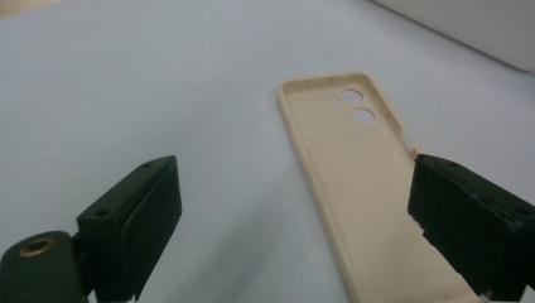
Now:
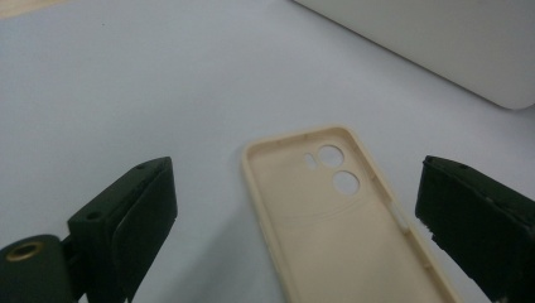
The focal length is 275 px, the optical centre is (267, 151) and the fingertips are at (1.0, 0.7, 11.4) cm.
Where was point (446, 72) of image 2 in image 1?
[461, 36]
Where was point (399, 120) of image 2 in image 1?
[415, 75]
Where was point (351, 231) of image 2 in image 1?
[365, 150]
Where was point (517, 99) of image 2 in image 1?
[530, 58]
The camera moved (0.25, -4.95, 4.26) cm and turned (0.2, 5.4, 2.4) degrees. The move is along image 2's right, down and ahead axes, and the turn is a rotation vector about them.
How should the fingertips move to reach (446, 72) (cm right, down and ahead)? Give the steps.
Match in image 1: (461, 36)
Lens distortion: small
With the camera's turn undone = (461, 36) rotated by (-0.2, -5.4, -2.4) degrees = (420, 37)
Parallax in y = 37 - 72 = -35 px
Pixels from centre = 37 - 151 = -114 px
Depth = (focal length * move down - pixels from centre * move ahead) / parallax = (275 * (-4.95) - (-114) * 4.26) / (-35) = (-1361.25 - (-485.64)) / (-35) = -875.61 / (-35) = 25.0 cm
Right of the camera ~ 16.4 cm
Down from the camera ~ -7.3 cm
Offset = (right, down, depth) - fingertips = (16.4, -7.3, 25.0) - (1.0, 0.7, 11.4) = (15.4, -8.0, 13.6) cm
Between the fingers? no
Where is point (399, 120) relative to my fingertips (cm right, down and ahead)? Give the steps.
Match in image 1: (415, 75)
Lens distortion: small
With the camera's turn undone = (415, 75) rotated by (-0.2, -5.4, -2.4) degrees = (380, 74)
Parallax in y = 74 - 120 = -46 px
Pixels from centre = 74 - 151 = -77 px
Depth = (focal length * move down - pixels from centre * move ahead) / parallax = (275 * (-4.95) - (-77) * 4.26) / (-46) = (-1361.25 - (-328.02)) / (-46) = -1033.23 / (-46) = 22.5 cm
Right of the camera = (x - centre x) * depth / focal length = (399 - 267) * 22.5 / 275 = 10.8 cm
Down from the camera = (y - centre y) * depth / focal length = (120 - 151) * 22.5 / 275 = -2.5 cm
Offset = (right, down, depth) - fingertips = (10.8, -2.5, 22.5) - (1.0, 0.7, 11.4) = (9.8, -3.2, 11.1) cm
Between the fingers? no
